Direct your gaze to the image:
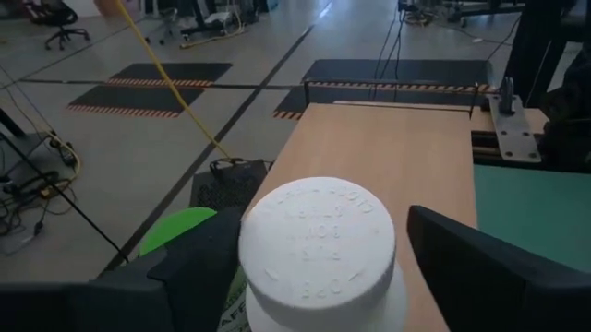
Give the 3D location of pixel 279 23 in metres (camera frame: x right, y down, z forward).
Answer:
(-0.262, -2.014, 4.124)

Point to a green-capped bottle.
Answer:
(174, 227)

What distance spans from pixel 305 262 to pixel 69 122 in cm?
387.5

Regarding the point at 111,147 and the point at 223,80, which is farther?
the point at 223,80

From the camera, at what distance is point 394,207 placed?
258 mm

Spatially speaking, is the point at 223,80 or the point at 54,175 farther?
the point at 223,80

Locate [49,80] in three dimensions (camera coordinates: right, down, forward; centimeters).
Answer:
(-341.0, -120.8, 405.1)

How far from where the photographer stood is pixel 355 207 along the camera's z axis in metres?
0.094

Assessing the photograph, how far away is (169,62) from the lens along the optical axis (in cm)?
372.2

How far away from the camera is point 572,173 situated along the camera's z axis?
0.416 metres

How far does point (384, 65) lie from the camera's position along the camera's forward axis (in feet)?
8.996

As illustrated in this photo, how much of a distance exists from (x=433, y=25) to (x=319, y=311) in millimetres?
3832

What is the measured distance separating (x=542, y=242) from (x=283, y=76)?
2784mm

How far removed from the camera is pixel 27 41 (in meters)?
5.084

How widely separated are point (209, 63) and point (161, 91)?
0.646 meters

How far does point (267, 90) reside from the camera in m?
2.765

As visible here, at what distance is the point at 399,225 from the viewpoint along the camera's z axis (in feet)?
0.801

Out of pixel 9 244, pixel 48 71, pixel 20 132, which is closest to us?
pixel 9 244
